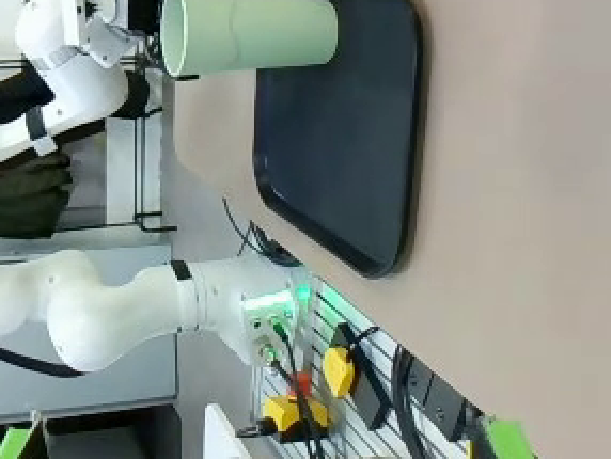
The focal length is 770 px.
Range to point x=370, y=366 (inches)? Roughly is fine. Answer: 40 inches
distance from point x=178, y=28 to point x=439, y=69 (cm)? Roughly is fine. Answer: 26 centimetres
